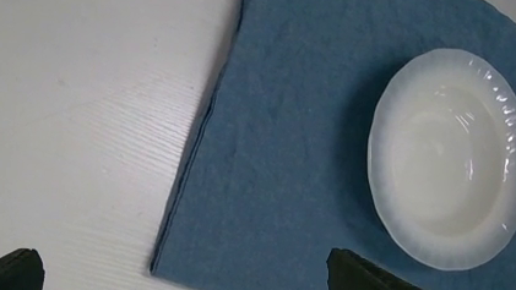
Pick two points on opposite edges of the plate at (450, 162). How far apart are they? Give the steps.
Physical size ≈ 20.5 cm
Edge pixels: (450, 49), (450, 269)
Size in the image = 269 − 49 = 220 px
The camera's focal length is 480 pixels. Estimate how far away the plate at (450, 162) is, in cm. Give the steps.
Distance = focal length × physical size / size in the image = 480 × 20.5 / 220 = 44.7 cm
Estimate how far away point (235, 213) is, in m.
0.405
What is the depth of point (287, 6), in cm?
41.6
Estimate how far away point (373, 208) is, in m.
0.457
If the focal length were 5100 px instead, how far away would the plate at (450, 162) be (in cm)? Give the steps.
Distance = focal length × physical size / size in the image = 5100 × 20.5 / 220 = 475.2 cm
